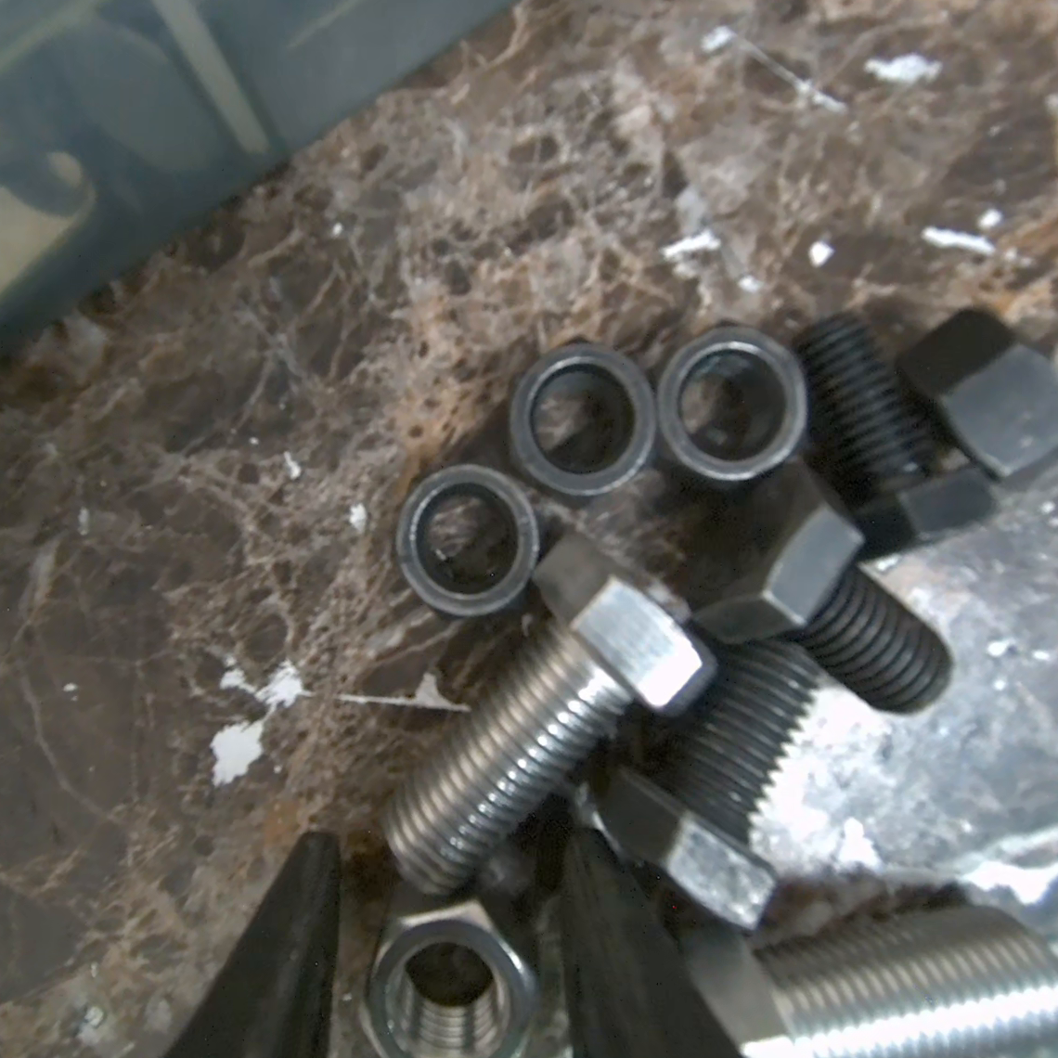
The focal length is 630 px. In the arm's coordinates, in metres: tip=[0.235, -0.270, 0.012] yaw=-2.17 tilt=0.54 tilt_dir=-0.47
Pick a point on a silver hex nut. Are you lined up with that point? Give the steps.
Silver hex nut: pixel (453, 988)
Going straight down, the gripper lands at: (445, 874)
Offset right in the picture ≈ 0.001 m
Offset up in the picture ≈ -0.017 m
Picture right, in the arm's axes = (cos(yaw), sin(yaw)) = (cos(-2.17), sin(-2.17)) = (-0.564, -0.826)
Picture up, in the arm's axes = (-sin(yaw), cos(yaw)) = (0.826, -0.564)
Move = offset right × picture right + offset up × picture up = 0.001 × (-0.564, -0.826) + (-0.017) × (0.826, -0.564) = (-0.015, 0.009) m
Goal = tip + move = (0.235, -0.270) + (-0.015, 0.009) = (0.220, -0.261) m
Distance to move = √((-0.015)² + 0.009²) = 0.017 m
Lined up (within 0.02 m)? 0.017 < 0.02, so yes
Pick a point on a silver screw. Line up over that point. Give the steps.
Silver screw: pixel (538, 729)
Going straight down, the gripper lands at: (445, 874)
Offset right in the picture ≈ 0.013 m
Offset up in the picture ≈ 0.023 m
Picture right, in the arm's axes = (cos(yaw), sin(yaw)) = (cos(-2.17), sin(-2.17)) = (-0.564, -0.826)
Picture up, in the arm's axes = (-sin(yaw), cos(yaw)) = (0.826, -0.564)
Move = offset right × picture right + offset up × picture up = 0.013 × (-0.564, -0.826) + 0.023 × (0.826, -0.564) = (0.012, -0.024) m
Goal = tip + move = (0.235, -0.270) + (0.012, -0.024) = (0.247, -0.294) m
Distance to move = √(0.012² + (-0.024)²) = 0.027 m
Lined up already (within 0.02 m)? 0.027 ≥ 0.02, so no
